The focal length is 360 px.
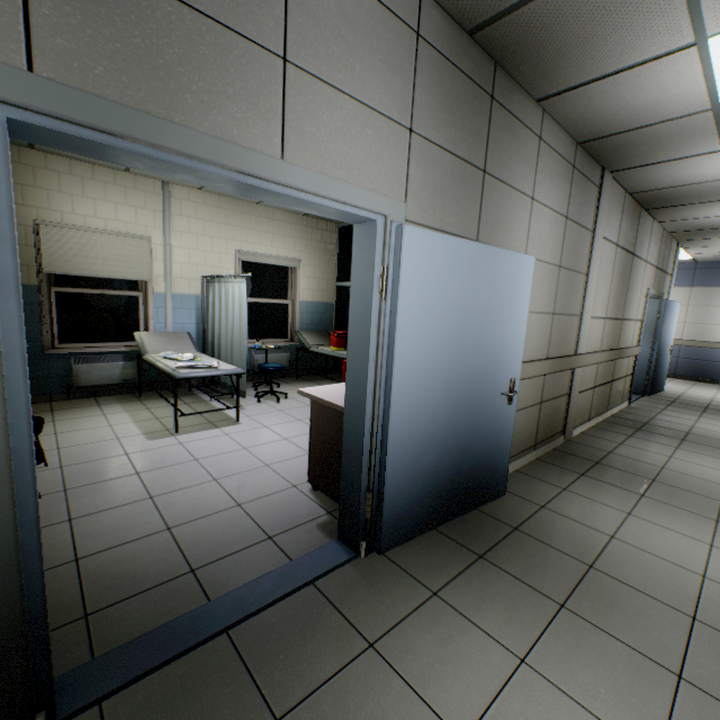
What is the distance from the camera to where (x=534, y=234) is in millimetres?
3271

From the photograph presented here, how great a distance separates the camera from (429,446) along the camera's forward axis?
242 cm

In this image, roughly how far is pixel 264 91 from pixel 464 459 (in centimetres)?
250

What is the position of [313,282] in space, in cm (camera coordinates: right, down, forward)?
(-99, -164, 766)

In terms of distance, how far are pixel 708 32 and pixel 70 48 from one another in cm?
324

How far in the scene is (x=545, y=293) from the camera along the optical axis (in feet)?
11.8

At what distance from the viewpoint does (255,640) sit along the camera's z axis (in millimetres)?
1705

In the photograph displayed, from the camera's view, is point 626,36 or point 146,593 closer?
point 146,593

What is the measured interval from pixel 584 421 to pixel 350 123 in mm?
5167

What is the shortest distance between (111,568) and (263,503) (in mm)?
1023

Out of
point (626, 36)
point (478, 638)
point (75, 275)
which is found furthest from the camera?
point (75, 275)

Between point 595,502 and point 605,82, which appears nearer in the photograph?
point 605,82

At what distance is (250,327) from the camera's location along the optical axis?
7.01 meters

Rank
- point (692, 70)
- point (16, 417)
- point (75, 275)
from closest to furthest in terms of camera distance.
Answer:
point (16, 417), point (692, 70), point (75, 275)

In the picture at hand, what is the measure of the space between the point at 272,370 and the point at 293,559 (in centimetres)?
359

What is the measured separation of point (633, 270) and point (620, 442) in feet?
9.42

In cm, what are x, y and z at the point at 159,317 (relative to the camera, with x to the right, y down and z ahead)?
(-325, -68, 582)

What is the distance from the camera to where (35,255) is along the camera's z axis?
187 inches

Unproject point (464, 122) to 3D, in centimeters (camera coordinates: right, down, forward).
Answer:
(68, -156, 236)

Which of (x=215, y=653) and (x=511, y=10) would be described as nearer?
(x=215, y=653)

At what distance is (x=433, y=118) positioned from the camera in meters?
2.17

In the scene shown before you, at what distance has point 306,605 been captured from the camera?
1.92 m

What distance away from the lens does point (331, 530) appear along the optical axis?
2.56 metres
